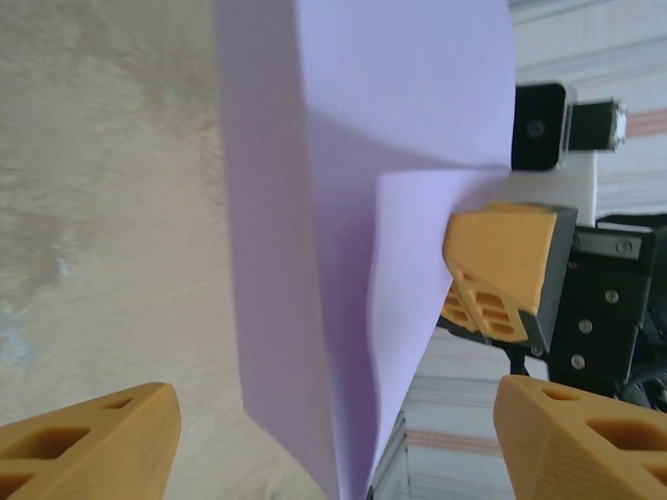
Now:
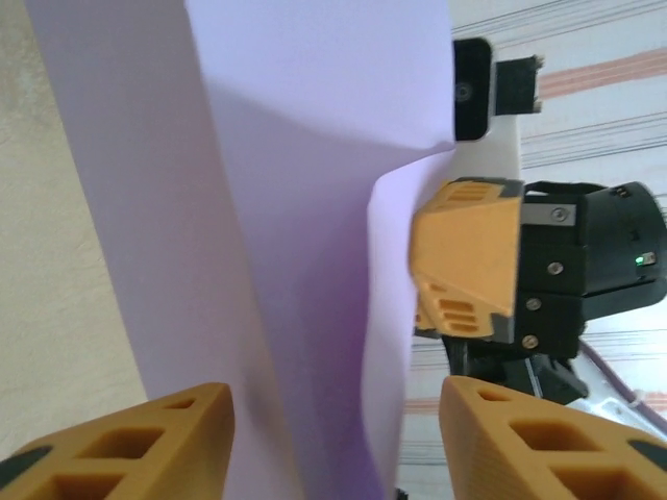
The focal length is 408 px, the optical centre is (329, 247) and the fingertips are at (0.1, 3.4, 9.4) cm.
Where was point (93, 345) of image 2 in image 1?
[194, 334]
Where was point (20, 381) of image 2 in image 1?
[139, 357]
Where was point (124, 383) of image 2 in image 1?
[214, 374]
